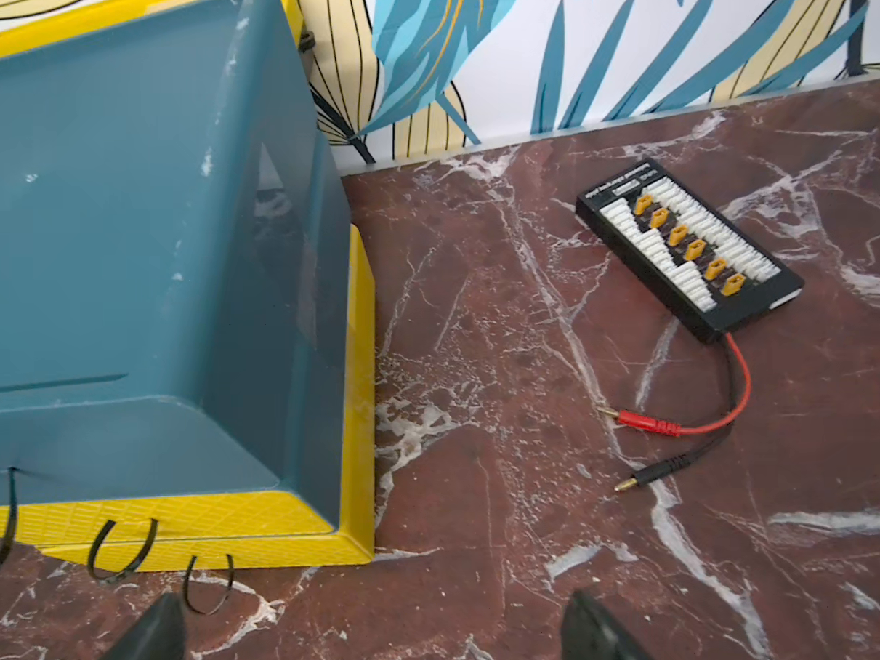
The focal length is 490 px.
- Ignore everything else; how wide is the black connector board?
Options: 14.6 centimeters | 3.6 centimeters | 1.8 centimeters | 7.2 centimeters
- 7.2 centimeters
- How long do you think the black connector board is?
Options: 14.0 centimeters | 19.8 centimeters
- 14.0 centimeters
- What's the camera's distance to the black connector board?
Options: 53.7 centimeters | 86.9 centimeters | 33.1 centimeters | 20.4 centimeters
- 33.1 centimeters
